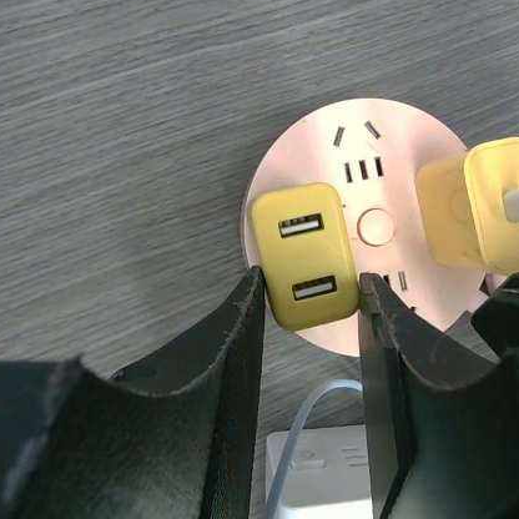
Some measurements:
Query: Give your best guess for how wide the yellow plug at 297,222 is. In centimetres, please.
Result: I'd estimate 2.5 cm.
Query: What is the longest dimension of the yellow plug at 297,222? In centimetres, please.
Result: I'd put the yellow plug at 297,222 at 3.8 cm.
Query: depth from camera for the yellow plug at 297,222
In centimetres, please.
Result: 13.6 cm from the camera.
